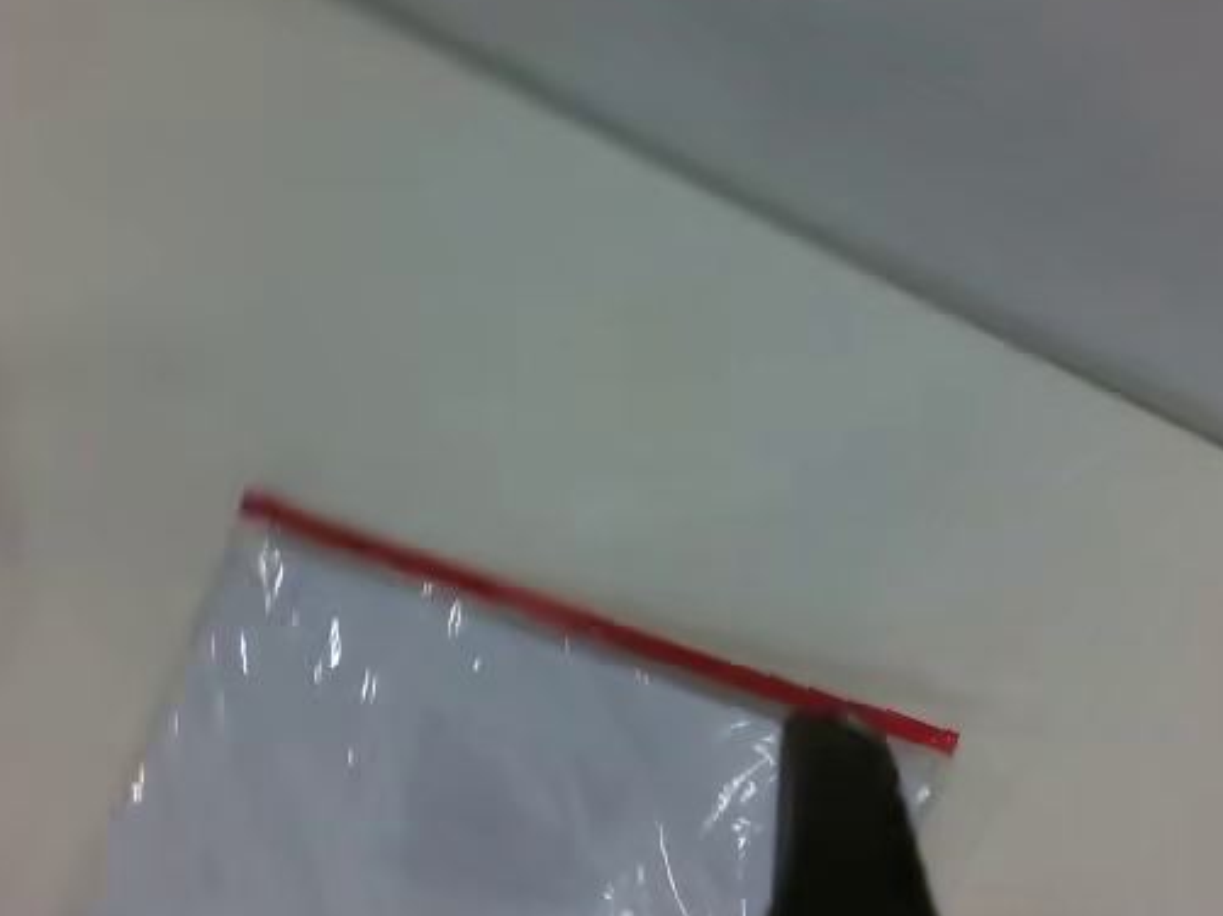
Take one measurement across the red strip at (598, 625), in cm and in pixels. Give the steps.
True size ≈ 32.1 cm
Opposite edges: (241, 502), (953, 748)
Size in the image = √((953 - 241)² + (748 - 502)²) = 753 px
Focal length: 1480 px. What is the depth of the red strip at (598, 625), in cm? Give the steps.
Distance from the camera = focal length · true size / size in the image = 1480 · 32.1 / 753 = 63.1 cm
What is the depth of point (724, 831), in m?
0.589
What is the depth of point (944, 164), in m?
0.604
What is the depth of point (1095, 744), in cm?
58.1
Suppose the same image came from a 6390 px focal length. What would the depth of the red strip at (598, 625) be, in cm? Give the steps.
Distance from the camera = focal length · true size / size in the image = 6390 · 32.1 / 753 = 272.4 cm
